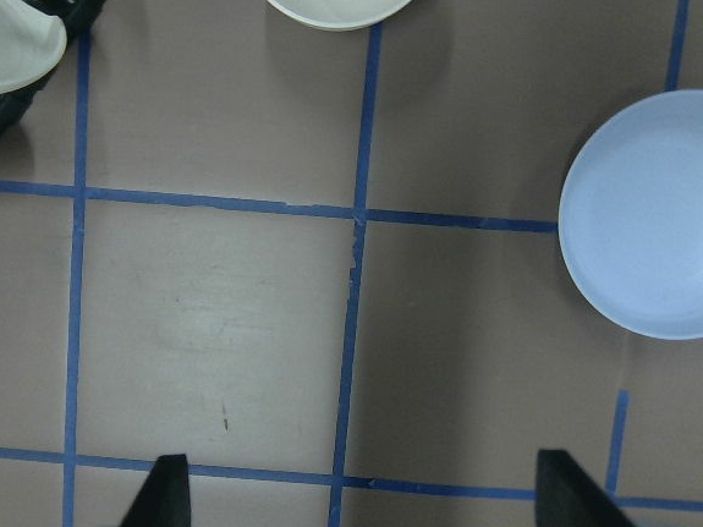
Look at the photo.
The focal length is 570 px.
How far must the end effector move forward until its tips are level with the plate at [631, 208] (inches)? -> Close to 12.6 in.
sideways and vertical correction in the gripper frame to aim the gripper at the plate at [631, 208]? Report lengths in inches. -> It's 9.9 in to the right and 2.6 in up.
